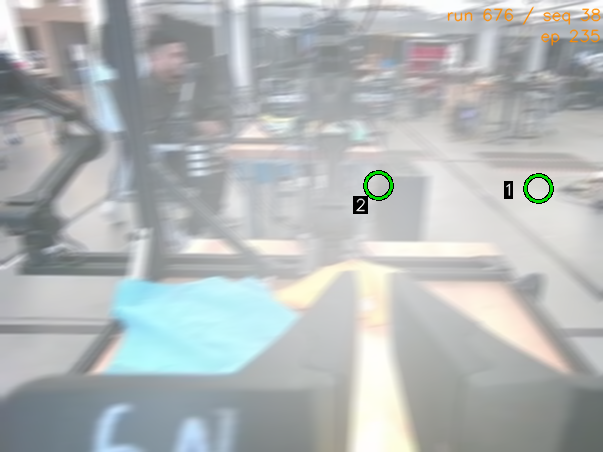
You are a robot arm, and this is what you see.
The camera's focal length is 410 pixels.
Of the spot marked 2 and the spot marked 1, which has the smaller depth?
The spot marked 2.
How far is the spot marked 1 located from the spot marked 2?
Approx. 2.07 meters.
